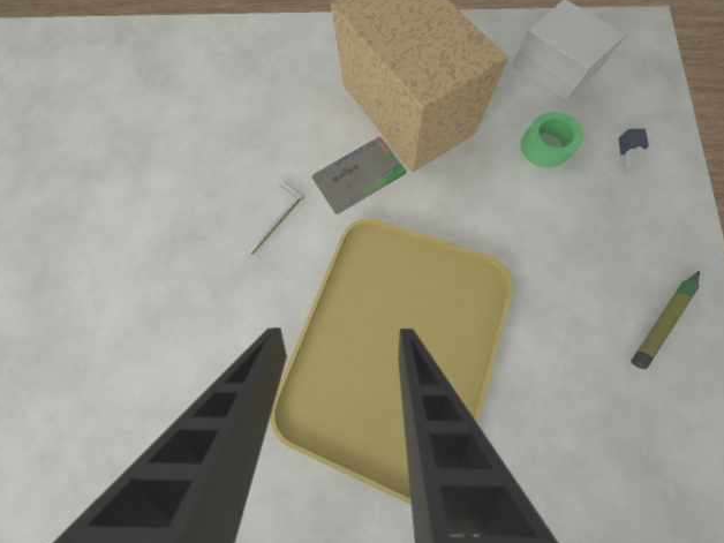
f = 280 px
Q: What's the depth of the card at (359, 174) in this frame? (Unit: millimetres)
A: Approximately 294 mm.
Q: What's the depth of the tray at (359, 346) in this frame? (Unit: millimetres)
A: Approximately 250 mm.
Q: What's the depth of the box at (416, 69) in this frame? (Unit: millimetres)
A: Approximately 219 mm.
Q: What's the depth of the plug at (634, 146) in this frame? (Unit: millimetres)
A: Approximately 266 mm.
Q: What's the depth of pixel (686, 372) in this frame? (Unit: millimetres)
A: Approximately 228 mm.
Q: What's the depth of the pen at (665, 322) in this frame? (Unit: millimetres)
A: Approximately 229 mm.
